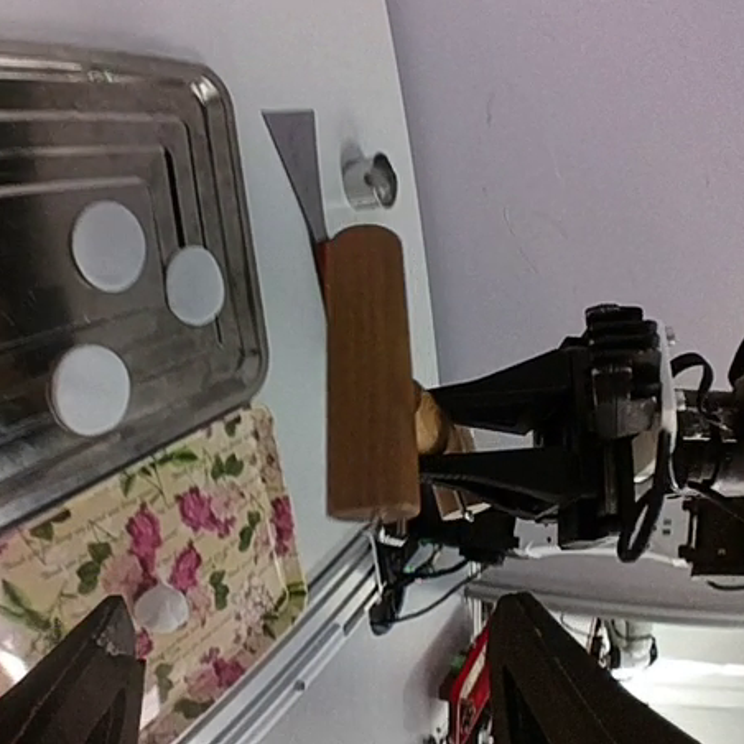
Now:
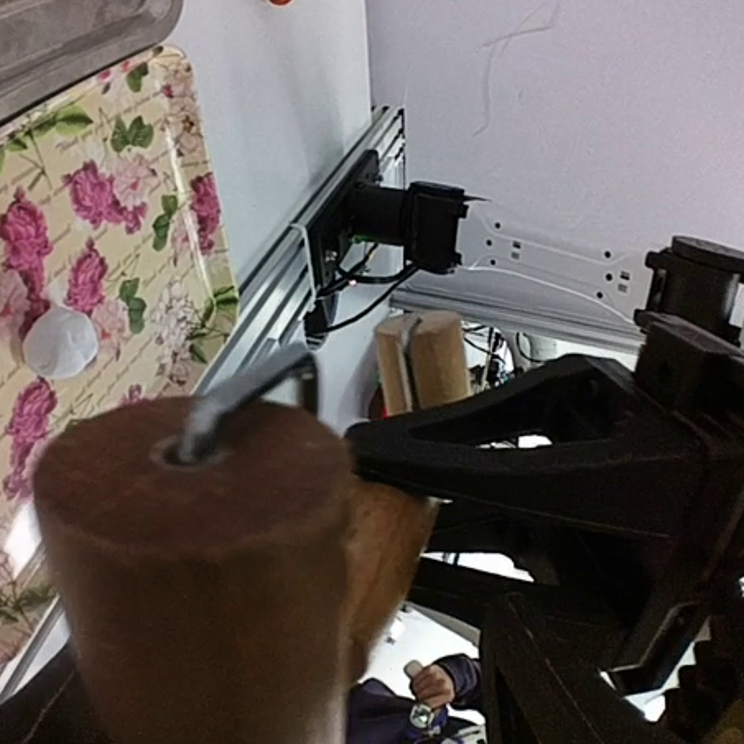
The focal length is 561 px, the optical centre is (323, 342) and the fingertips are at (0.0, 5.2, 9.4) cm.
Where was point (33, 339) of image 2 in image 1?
[142, 603]
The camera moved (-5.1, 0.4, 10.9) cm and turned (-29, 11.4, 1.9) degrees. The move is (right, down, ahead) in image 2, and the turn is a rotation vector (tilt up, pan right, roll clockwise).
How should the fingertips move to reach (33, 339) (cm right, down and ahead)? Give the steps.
Same point in image 1: (142, 603)
Lens distortion: too large to triangulate
Estimated depth ≈ 23.3 cm
Right of the camera ≈ -13.2 cm
Down from the camera ≈ -0.1 cm
Offset = (right, down, depth) − fingertips = (-13.2, -0.1, 23.3) − (0.0, 5.2, 9.4) = (-13.2, -5.3, 13.9) cm
Between the fingers? no
